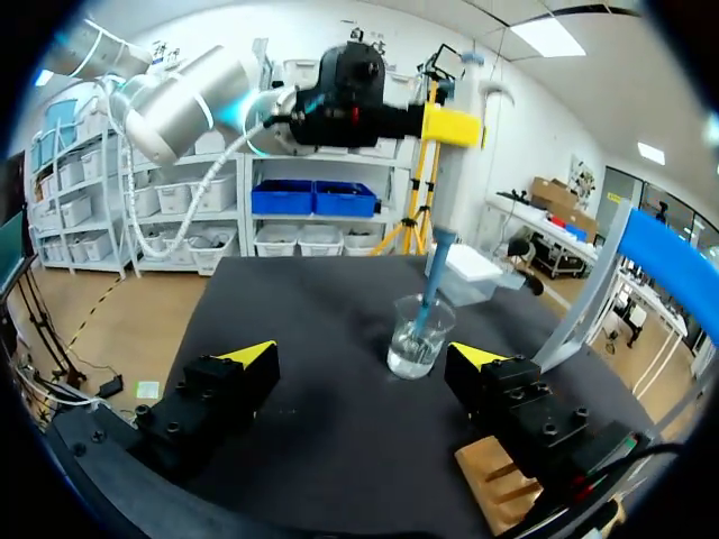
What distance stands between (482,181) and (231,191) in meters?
2.529

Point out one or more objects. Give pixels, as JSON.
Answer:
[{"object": "wooden block", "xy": [506, 476]}]

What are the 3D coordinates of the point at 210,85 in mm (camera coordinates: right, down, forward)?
(-172, -198, 166)

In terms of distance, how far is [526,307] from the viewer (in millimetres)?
412

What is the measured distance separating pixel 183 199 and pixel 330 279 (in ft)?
5.277

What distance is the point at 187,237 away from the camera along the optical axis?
61.08 inches

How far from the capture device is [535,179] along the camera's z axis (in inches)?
95.16

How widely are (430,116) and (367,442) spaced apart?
276mm

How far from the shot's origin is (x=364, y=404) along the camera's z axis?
0.218m

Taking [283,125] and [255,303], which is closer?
[283,125]

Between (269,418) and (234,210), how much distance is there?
1.622 metres

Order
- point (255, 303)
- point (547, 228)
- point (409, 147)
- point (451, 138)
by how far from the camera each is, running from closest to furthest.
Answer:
point (451, 138), point (255, 303), point (547, 228), point (409, 147)

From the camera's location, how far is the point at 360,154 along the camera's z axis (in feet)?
4.801

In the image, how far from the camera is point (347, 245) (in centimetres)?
198.0

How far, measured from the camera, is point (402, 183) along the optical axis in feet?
6.872

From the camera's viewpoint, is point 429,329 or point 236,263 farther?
point 236,263

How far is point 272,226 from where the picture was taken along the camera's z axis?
183.8cm

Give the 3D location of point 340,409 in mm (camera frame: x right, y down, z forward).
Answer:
(-24, 152, 210)
